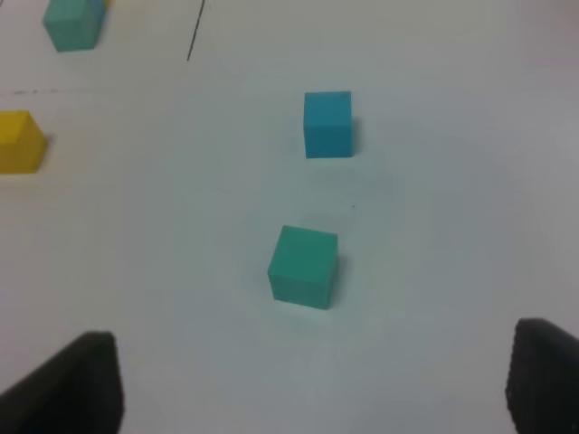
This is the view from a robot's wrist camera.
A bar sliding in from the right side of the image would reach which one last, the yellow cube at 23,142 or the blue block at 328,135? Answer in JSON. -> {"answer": "the yellow cube"}
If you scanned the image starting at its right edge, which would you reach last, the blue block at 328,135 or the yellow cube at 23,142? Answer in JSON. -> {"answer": "the yellow cube"}
